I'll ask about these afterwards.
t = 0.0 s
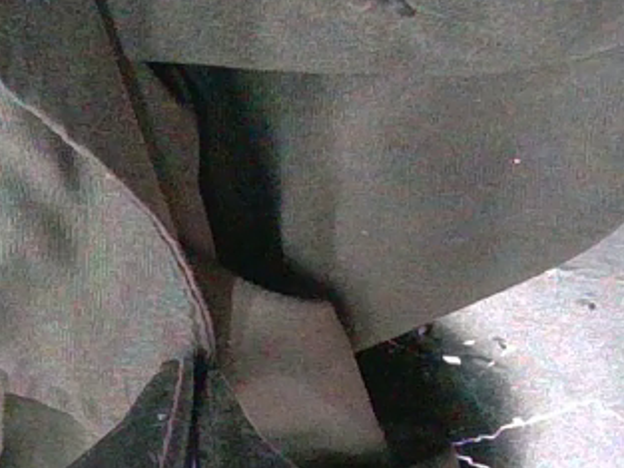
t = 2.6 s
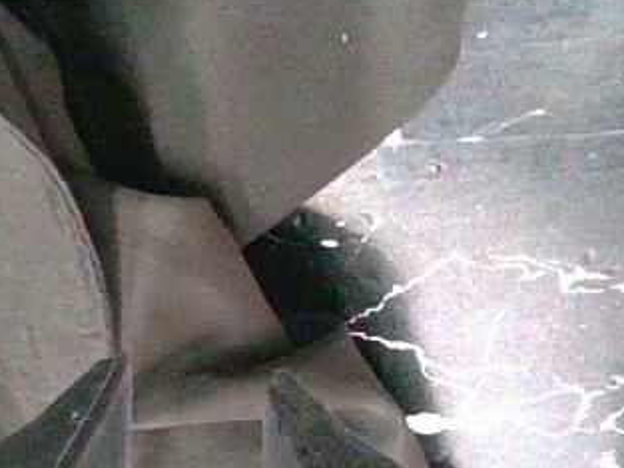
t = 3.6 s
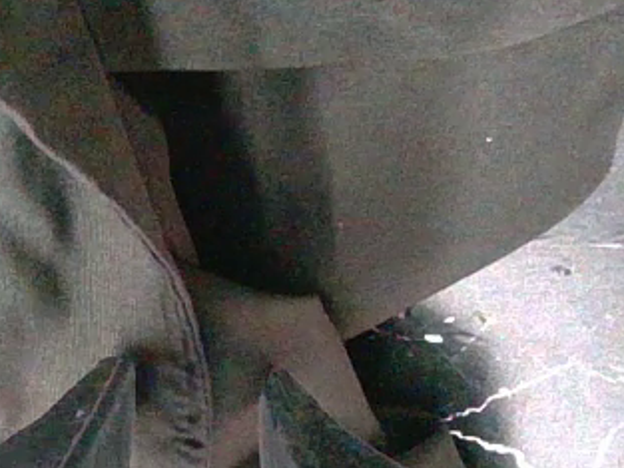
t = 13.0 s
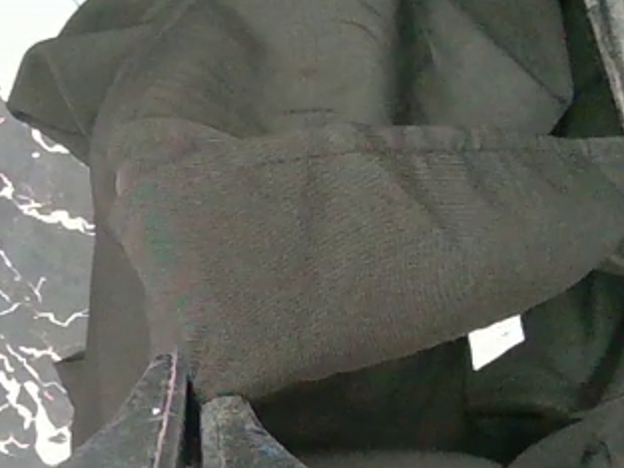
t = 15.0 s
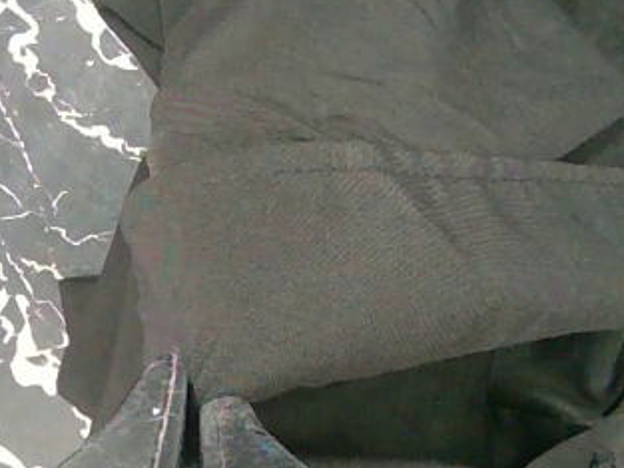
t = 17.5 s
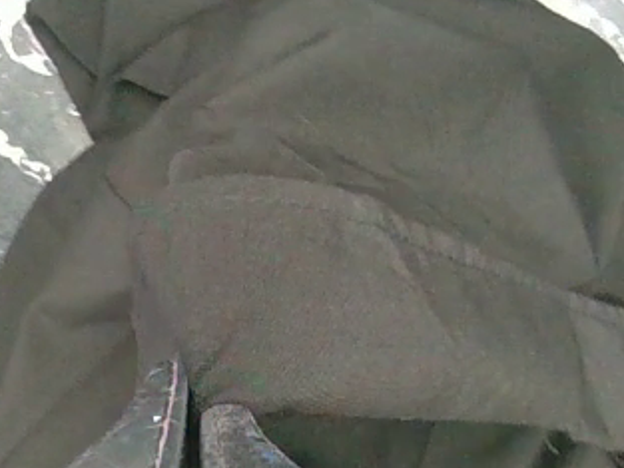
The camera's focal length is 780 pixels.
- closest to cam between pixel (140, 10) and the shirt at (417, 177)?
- the shirt at (417, 177)
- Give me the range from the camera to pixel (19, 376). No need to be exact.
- 287 mm
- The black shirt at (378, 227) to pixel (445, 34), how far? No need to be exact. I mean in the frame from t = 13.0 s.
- 130 mm
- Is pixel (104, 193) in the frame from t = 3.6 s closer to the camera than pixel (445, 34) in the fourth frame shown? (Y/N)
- Y
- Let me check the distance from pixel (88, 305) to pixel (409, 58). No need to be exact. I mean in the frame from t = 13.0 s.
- 246 mm
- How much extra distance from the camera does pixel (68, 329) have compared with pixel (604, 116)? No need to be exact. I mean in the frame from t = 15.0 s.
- 127 mm
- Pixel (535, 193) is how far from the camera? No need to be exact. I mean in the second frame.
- 191 mm
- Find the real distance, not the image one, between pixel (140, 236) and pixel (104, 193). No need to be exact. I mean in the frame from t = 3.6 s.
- 11 mm
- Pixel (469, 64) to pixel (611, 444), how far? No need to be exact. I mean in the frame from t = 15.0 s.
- 158 mm
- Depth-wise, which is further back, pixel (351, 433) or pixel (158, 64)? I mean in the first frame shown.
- pixel (351, 433)
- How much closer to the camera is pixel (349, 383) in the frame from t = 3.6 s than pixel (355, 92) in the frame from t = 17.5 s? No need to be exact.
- 76 mm
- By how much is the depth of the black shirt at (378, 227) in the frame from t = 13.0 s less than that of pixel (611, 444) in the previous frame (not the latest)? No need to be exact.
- 161 mm
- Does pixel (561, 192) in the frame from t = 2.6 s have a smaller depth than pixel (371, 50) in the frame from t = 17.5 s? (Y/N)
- Y
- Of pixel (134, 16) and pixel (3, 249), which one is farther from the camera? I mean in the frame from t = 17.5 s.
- pixel (3, 249)
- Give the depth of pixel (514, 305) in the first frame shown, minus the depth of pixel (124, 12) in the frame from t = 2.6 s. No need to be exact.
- 30 mm
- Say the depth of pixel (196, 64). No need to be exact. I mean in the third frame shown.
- 125 mm
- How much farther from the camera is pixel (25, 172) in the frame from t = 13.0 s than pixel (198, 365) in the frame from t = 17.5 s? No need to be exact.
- 289 mm
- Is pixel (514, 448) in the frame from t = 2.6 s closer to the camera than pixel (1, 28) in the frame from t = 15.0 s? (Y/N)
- Y
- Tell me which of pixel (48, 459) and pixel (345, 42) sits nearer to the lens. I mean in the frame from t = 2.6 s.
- pixel (48, 459)
